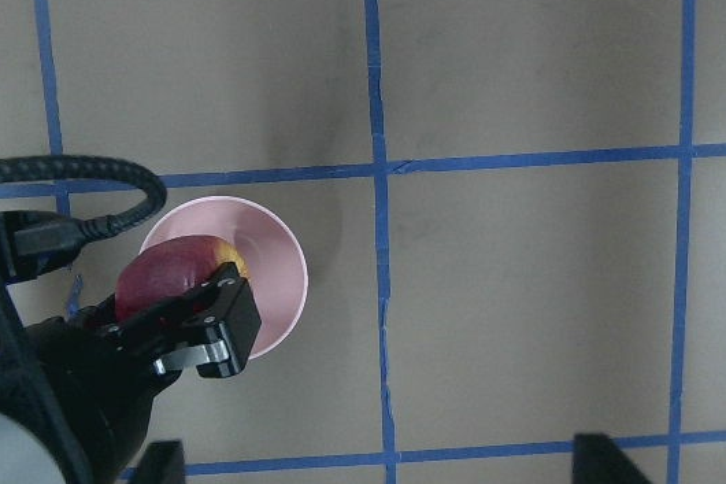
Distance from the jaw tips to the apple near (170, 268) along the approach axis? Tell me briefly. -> The gripper's remaining advance to be level with the apple near (170, 268) is 19.1 cm.
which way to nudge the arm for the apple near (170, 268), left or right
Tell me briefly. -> The apple near (170, 268) lies to the gripper's left.
